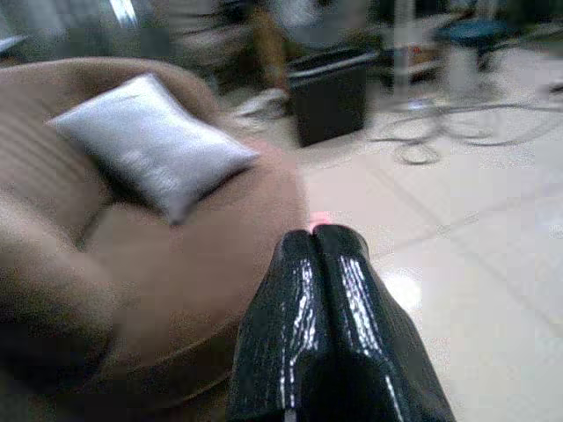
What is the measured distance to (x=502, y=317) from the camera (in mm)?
912

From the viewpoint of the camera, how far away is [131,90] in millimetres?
909

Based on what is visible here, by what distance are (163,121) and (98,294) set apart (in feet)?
1.437

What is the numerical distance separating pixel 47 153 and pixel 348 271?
0.957m

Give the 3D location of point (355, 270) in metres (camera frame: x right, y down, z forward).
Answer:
(0.014, 0.012, 0.071)

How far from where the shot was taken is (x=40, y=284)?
0.502m

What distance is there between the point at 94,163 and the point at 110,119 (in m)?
0.138

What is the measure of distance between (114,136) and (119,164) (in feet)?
0.217

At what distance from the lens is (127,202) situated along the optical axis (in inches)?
36.18

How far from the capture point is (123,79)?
100.1 centimetres

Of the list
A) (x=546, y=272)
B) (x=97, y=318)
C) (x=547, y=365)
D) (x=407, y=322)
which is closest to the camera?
(x=407, y=322)

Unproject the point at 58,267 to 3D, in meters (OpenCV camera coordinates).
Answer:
(-0.330, 0.083, 0.534)

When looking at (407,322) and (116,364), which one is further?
(116,364)

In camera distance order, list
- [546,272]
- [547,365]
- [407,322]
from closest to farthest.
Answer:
[407,322]
[547,365]
[546,272]

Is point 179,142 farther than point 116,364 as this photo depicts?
Yes

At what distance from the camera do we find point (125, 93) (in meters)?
0.898

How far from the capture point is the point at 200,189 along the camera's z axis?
814 millimetres

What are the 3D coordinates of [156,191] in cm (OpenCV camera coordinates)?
(-27.8, -4.4, 79.7)

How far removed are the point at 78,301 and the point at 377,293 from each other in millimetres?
585

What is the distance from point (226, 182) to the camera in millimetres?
872

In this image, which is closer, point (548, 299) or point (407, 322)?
point (407, 322)

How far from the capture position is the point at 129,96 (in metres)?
0.891

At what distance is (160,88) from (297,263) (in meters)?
1.019
